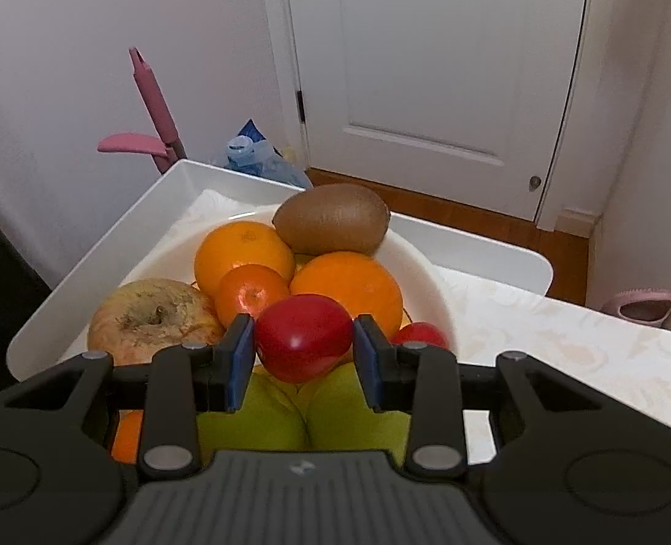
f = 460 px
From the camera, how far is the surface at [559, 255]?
124.5 centimeters

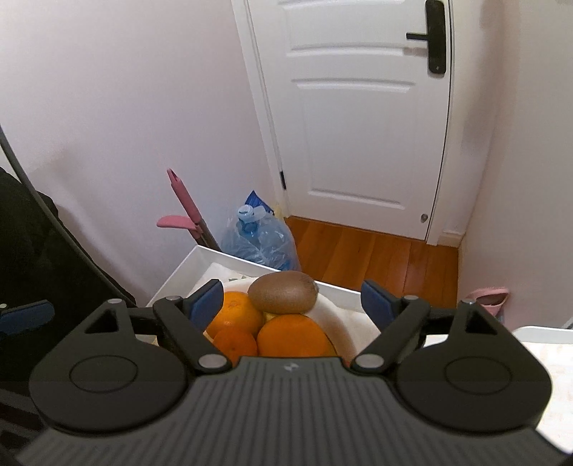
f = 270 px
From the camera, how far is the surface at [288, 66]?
94.9 centimeters

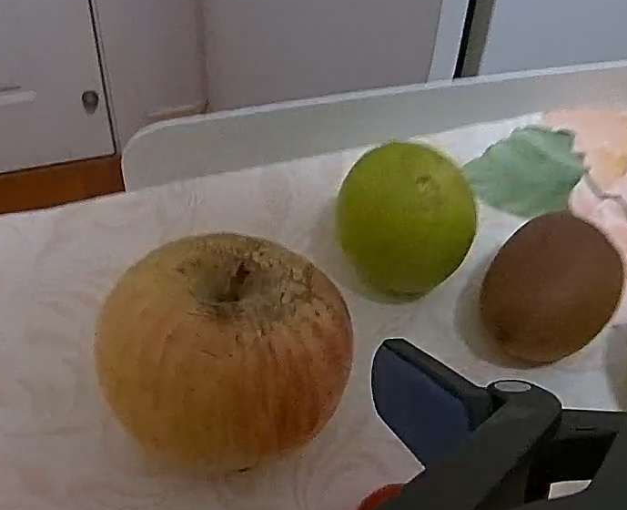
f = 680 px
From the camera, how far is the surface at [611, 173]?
30.4 centimeters

